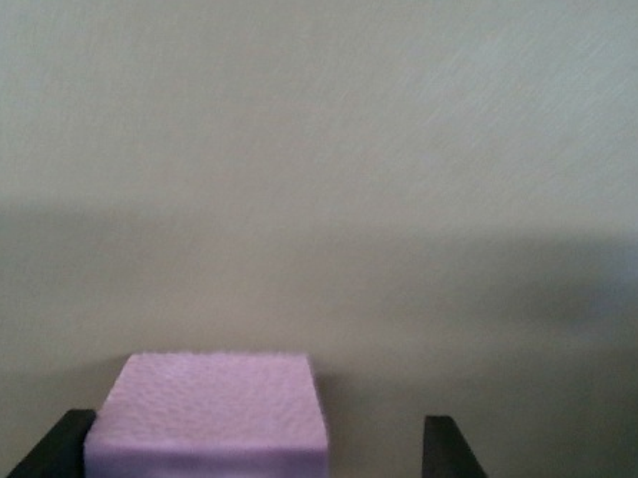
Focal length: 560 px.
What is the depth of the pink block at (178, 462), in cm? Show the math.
Actual size ≈ 5.7 cm
Edges: (86, 462), (326, 462)
Apparent size = 326 - 86 = 240 px
Distance from the camera = focal length · actual size / apparent size = 560 · 5.7 / 240 = 13.3 cm
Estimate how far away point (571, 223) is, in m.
0.19
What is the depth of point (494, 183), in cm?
18.7
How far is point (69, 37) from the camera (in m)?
0.17
